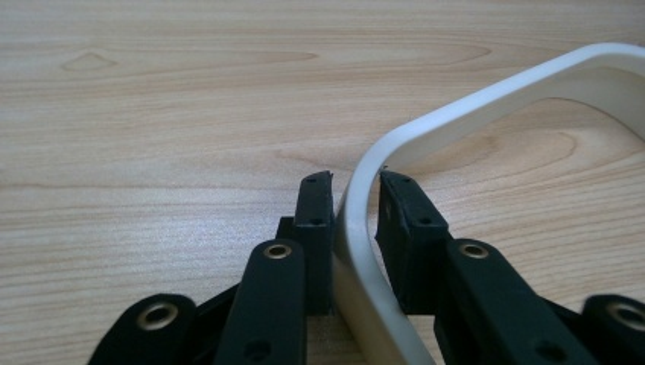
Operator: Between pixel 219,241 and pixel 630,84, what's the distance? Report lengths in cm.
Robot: 19.9 cm
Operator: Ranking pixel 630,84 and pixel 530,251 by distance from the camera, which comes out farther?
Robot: Pixel 630,84
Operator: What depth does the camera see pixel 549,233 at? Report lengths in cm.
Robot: 12.9 cm
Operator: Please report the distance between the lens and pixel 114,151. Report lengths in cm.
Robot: 12.5 cm
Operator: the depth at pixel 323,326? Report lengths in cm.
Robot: 9.1 cm
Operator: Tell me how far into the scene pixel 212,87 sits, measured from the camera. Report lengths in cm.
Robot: 14.7 cm
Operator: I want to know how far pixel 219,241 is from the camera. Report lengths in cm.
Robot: 11.3 cm
